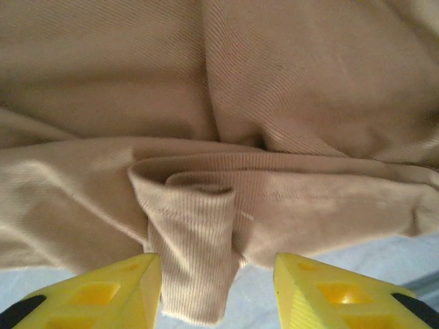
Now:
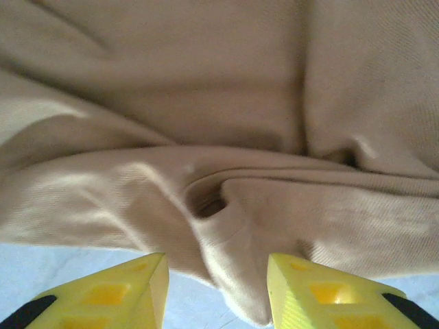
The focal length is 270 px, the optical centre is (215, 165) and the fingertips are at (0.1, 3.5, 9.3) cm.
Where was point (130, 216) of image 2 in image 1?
[32, 224]
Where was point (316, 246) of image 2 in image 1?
[242, 233]
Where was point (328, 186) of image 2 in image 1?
[246, 168]
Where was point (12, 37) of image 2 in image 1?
out of view
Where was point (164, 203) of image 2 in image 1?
[71, 205]
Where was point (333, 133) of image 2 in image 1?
[241, 118]
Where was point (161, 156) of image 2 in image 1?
[57, 152]
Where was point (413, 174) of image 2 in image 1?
[315, 152]
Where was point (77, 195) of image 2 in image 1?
out of view
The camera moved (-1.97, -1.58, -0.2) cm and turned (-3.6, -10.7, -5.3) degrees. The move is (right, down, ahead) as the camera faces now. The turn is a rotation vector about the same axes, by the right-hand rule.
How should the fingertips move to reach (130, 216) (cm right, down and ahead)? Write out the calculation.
In image 1: (32, 224)
Lens distortion: small
With the camera's turn undone = (32, 224) rotated by (3.6, 10.7, 5.3) degrees = (96, 188)
Parallax in x = 96 − 130 = -34 px
Pixels from centre = 96 − 215 = -119 px
Depth = (focal length × move right − pixels from centre × move ahead) ÷ parallax = (270 × (-1.97) − (-119) × (-0.2)) ÷ (-34) = (-531.9 − 23.8) ÷ (-34) = -555.7 ÷ (-34) = 16.3 cm
Right of the camera = (x − centre x) × depth ÷ focal length = (130 − 215) × 16.3 ÷ 270 = -5.1 cm
Down from the camera = (y − centre y) × depth ÷ focal length = (216 − 165) × 16.3 ÷ 270 = 3.1 cm
From the fingertips = (right, down, depth) − fingertips = (-5.1, 3.1, 16.3) − (0.1, 3.5, 9.3) = (-5.2, -0.4, 7.0) cm
Would closing now pinch that exact spot? no
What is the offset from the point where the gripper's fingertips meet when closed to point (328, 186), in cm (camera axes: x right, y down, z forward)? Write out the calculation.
In image 1: (246, 168)
Lens distortion: small
With the camera's turn undone = (246, 168) rotated by (3.6, 10.7, 5.3) degrees = (299, 156)
Parallax in y = 156 − 186 = -30 px
Pixels from centre = 156 − 165 = -9 px
Depth = (focal length × move down − pixels from centre × move ahead) ÷ parallax = (270 × (-1.58) − (-9) × (-0.2)) ÷ (-30) = (-426.6 − 1.8) ÷ (-30) = -428.4 ÷ (-30) = 14.3 cm
Right of the camera = (x − centre x) × depth ÷ focal length = (328 − 215) × 14.3 ÷ 270 = 6.0 cm
Down from the camera = (y − centre y) × depth ÷ focal length = (186 − 165) × 14.3 ÷ 270 = 1.1 cm
From the fingertips = (right, down, depth) − fingertips = (6.0, 1.1, 14.3) − (0.1, 3.5, 9.3) = (5.9, -2.4, 5.0) cm
Would closing now pinch that exact spot? no
